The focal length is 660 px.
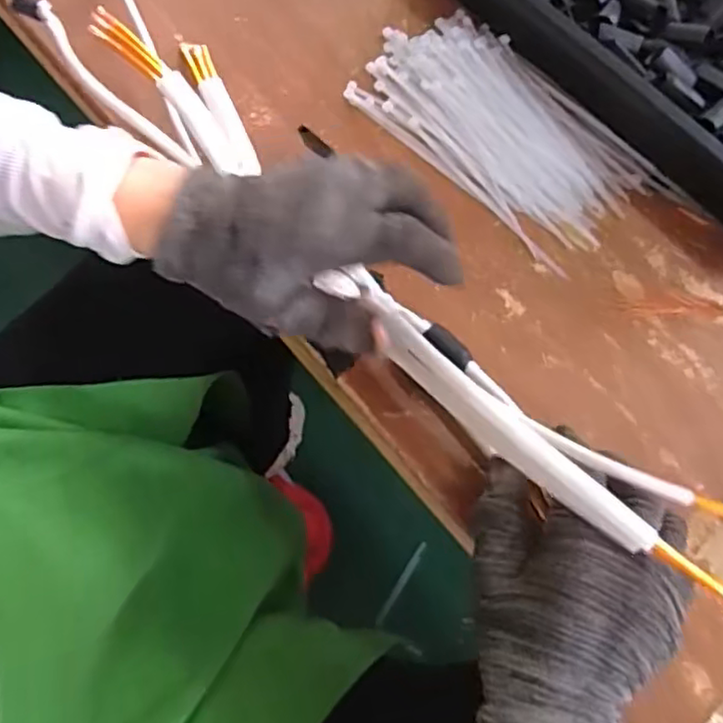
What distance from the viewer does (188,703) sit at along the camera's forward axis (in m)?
0.484

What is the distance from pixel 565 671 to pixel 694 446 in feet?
0.536

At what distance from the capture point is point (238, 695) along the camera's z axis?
1.658ft

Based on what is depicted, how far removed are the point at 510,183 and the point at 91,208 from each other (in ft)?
0.918

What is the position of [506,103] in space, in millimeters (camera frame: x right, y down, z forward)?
(102, -185, 448)

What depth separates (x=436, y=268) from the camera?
0.308 metres

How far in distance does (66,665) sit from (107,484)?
0.368 feet

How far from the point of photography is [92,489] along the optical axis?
484 mm

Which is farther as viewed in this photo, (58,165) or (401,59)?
(401,59)

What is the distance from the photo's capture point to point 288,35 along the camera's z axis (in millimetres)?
456

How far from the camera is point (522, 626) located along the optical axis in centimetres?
33.6

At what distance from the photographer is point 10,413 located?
478 mm

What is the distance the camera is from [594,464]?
0.331m

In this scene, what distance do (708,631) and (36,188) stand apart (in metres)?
0.422

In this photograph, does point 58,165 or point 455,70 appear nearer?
point 58,165

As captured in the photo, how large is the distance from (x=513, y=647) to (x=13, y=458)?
0.336 m

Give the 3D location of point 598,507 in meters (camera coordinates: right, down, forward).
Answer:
(0.105, 0.060, 0.327)

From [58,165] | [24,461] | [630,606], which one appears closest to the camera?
[58,165]

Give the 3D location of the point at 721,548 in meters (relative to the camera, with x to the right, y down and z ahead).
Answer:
(0.200, 0.097, 0.416)

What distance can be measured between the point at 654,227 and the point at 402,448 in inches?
8.84

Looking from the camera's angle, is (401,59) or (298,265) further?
(401,59)

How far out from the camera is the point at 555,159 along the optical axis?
17.58 inches

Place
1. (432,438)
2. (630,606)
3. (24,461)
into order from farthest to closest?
(24,461), (432,438), (630,606)
